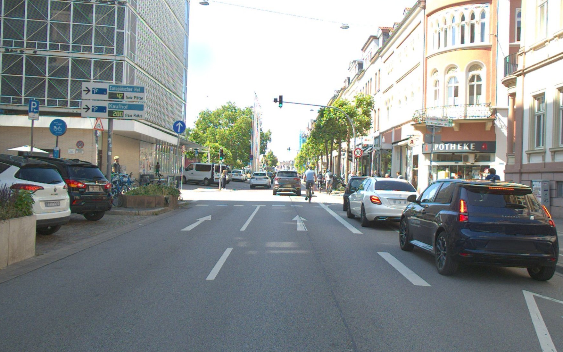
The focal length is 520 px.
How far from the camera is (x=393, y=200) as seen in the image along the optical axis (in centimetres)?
1430

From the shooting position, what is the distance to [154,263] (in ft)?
28.7

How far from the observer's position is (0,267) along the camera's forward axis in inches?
315

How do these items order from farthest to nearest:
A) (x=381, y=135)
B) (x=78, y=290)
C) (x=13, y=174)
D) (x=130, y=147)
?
(x=381, y=135)
(x=130, y=147)
(x=13, y=174)
(x=78, y=290)

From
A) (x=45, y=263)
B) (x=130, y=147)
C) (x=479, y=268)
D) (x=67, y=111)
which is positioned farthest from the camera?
(x=130, y=147)

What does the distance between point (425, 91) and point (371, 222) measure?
23.8 meters

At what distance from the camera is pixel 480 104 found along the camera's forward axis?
34448 millimetres

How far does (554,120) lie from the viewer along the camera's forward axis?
1947cm

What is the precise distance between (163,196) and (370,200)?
845cm

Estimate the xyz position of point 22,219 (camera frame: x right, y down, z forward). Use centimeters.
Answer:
(-428, 69, 868)

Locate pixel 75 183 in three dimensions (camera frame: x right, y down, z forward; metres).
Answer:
(-5.28, 0.19, 13.43)

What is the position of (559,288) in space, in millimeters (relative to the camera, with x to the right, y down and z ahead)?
(4102, 1577, 7550)

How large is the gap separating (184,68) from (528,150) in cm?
5164

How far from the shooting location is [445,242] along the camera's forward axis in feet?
27.2

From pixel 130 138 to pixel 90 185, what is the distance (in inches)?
1342

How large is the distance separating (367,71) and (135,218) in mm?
51109

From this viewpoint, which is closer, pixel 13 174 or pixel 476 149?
pixel 13 174

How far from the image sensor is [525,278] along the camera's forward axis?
8.12 meters

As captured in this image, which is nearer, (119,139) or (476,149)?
(476,149)

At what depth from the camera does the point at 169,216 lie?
17.8 m

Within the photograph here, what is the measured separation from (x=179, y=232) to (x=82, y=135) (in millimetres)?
28268

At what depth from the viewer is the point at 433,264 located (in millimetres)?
9052
